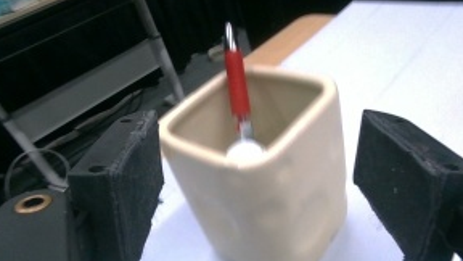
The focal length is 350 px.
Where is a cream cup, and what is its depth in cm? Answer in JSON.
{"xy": [266, 184], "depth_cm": 15.6}
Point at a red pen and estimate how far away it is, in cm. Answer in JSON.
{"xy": [237, 82], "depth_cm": 21.1}
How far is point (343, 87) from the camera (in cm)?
37.7
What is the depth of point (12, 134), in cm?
134.6
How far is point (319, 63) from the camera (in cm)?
43.0
